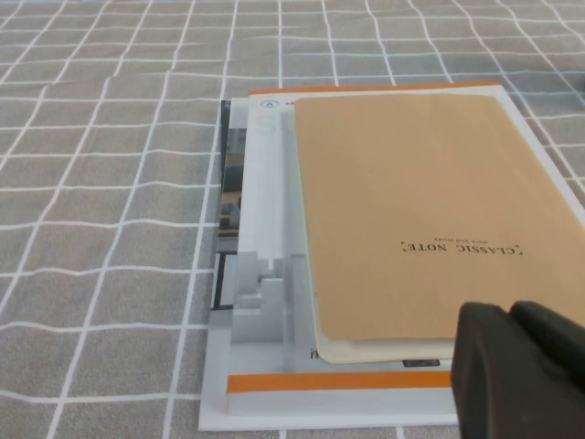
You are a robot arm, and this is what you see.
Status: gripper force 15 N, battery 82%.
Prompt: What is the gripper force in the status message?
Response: The gripper force is 15 N.

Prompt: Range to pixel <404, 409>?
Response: Maybe 23.3 cm.

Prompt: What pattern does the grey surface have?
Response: A grid of pale lines

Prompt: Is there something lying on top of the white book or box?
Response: Yes, a notebook is lying on top of it.

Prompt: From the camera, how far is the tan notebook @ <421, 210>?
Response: The tan notebook @ <421, 210> sits about 29.4 cm away.

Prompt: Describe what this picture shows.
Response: A tan notebook rests on a larger white book or box with orange edging, on a grey surface with a grid of pale lines, with part of a dark gripper at the lower right.

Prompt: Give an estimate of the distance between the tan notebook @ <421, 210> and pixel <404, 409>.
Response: About 10.7 cm, straight-line.

